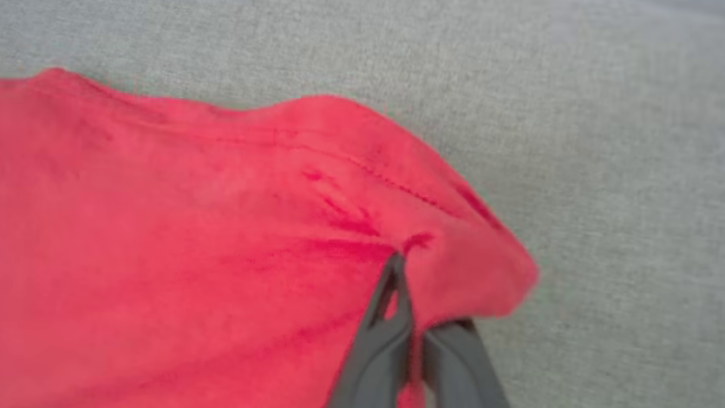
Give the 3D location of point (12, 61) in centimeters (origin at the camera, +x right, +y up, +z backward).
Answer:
(-17.8, 7.3, -23.5)

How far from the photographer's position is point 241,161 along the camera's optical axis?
0.186 meters

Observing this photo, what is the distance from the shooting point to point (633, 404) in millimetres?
141

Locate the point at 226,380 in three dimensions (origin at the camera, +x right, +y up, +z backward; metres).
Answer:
(-0.053, -0.070, -0.168)

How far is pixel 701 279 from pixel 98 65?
0.285 m

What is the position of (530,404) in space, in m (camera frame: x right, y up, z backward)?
(0.063, -0.076, -0.148)

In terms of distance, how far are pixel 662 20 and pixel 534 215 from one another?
0.354ft

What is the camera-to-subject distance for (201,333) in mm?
173

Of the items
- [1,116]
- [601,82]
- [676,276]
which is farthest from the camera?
[1,116]

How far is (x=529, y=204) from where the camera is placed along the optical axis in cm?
16.5

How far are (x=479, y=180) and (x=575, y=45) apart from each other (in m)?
0.076

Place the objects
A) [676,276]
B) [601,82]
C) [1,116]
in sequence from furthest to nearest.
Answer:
[1,116], [601,82], [676,276]

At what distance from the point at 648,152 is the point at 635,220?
2.9 centimetres

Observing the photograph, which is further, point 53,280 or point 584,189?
point 53,280

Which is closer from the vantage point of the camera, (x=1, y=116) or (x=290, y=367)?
(x=290, y=367)

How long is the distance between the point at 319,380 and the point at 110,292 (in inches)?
3.81

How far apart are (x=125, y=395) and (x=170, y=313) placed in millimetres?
37

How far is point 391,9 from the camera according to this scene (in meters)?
0.203

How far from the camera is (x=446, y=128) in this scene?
0.589ft

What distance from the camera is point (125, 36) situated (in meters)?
0.225

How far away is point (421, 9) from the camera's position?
200mm

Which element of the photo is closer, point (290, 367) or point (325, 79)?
point (290, 367)

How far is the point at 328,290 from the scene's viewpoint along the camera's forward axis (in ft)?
0.549
